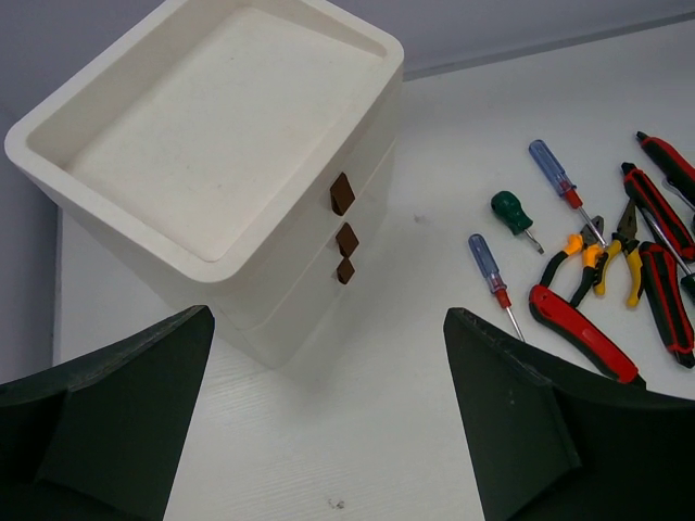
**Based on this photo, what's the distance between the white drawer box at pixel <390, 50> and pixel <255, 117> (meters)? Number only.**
0.129

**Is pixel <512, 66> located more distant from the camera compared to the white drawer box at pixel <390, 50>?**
yes

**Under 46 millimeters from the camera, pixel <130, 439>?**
no

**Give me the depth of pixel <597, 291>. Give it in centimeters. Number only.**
51.2

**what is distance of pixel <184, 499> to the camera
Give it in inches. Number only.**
17.2

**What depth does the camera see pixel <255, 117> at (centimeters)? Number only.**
33.8

